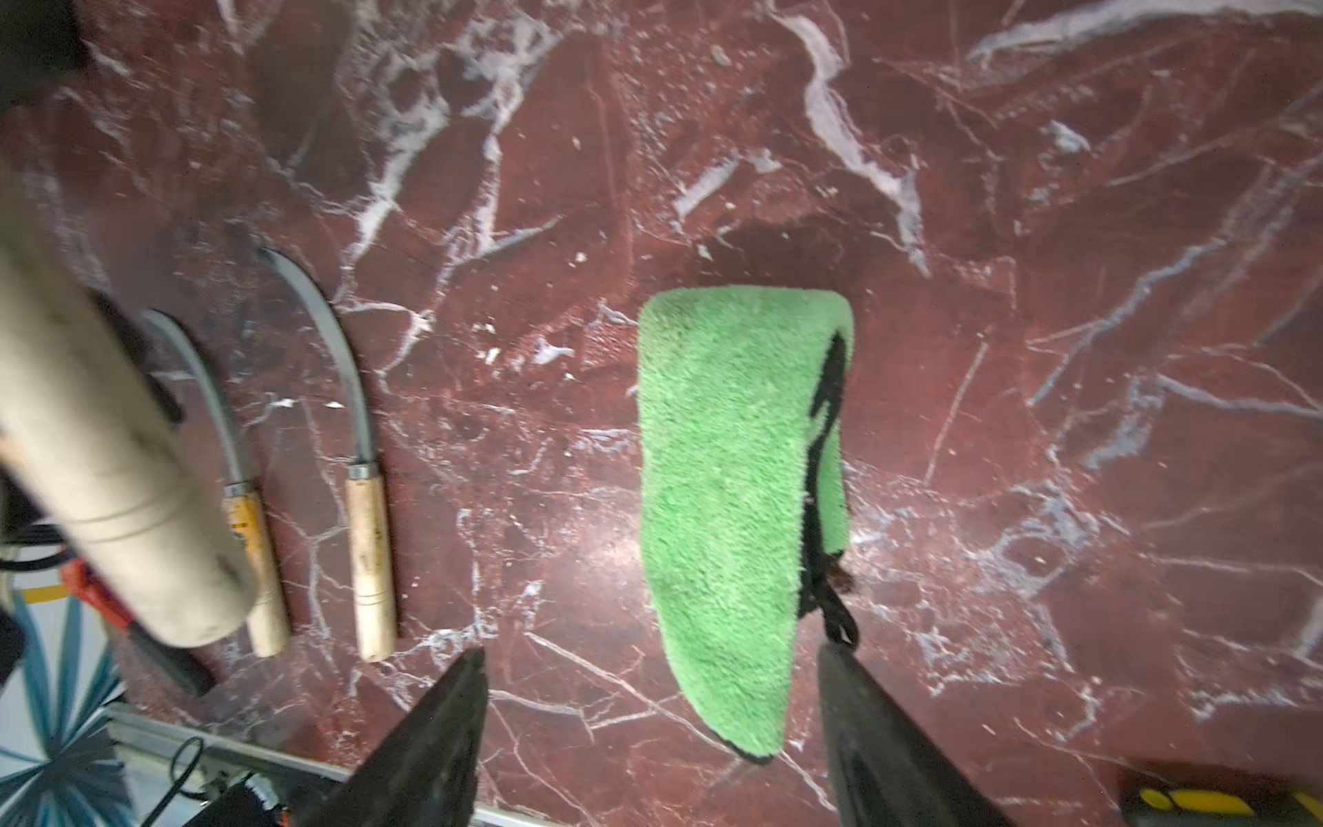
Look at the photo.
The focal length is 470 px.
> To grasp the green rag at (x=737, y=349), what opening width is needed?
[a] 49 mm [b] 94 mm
[b] 94 mm
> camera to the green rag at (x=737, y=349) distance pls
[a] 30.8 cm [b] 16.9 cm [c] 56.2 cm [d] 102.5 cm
[b] 16.9 cm
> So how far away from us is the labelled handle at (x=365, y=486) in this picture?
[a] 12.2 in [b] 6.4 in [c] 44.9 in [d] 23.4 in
[a] 12.2 in
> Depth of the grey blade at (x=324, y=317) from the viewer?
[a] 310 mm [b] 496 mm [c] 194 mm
[a] 310 mm
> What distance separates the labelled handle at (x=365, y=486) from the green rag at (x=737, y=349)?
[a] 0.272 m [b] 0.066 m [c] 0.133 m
[a] 0.272 m
